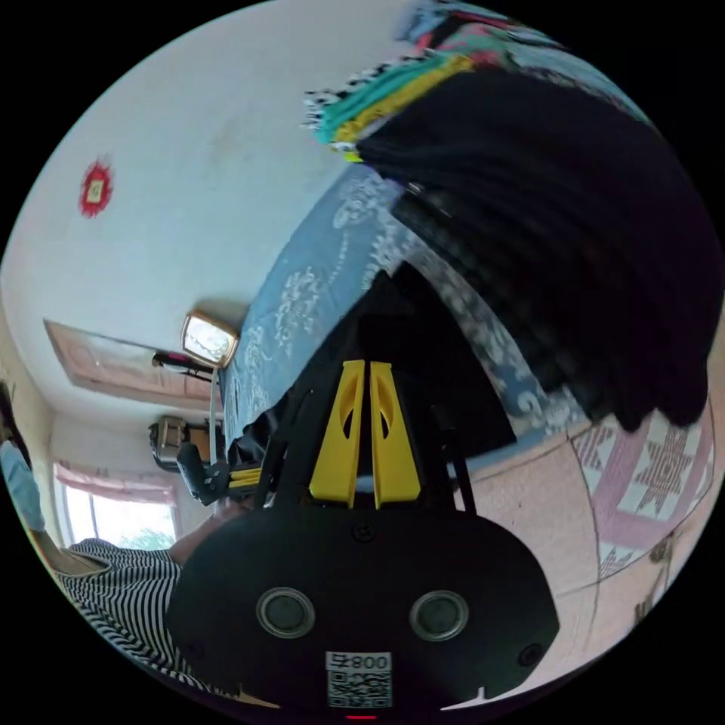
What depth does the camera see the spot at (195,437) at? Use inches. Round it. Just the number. 115
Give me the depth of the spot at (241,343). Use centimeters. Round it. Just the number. 158
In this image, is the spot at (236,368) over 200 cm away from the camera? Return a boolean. false
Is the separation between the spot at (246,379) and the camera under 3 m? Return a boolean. true
